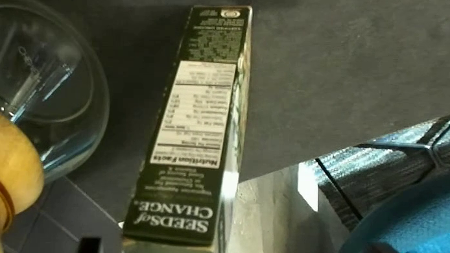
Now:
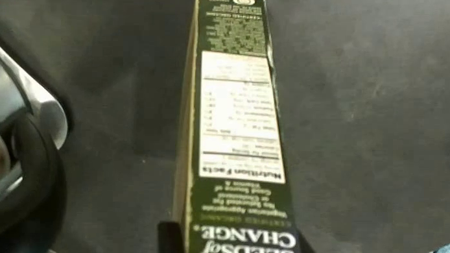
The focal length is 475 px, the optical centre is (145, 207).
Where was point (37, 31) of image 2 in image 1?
out of view
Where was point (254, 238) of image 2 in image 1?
moved
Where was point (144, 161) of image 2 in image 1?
out of view
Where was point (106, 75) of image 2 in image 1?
out of view
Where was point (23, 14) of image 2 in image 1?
out of view
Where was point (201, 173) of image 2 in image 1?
moved
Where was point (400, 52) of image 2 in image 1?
out of view
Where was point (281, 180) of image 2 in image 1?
moved
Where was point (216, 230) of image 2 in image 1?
moved
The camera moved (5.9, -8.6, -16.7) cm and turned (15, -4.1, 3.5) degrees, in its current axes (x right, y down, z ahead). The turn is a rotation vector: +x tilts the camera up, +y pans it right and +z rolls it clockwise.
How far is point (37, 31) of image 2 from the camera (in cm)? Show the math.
Same point in image 1: out of view, so can't triangulate
Depth by eye ~ 37.0 cm
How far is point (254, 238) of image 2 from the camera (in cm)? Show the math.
Same point in image 1: it moved, so can't triangulate
Depth by eye ~ 14.4 cm
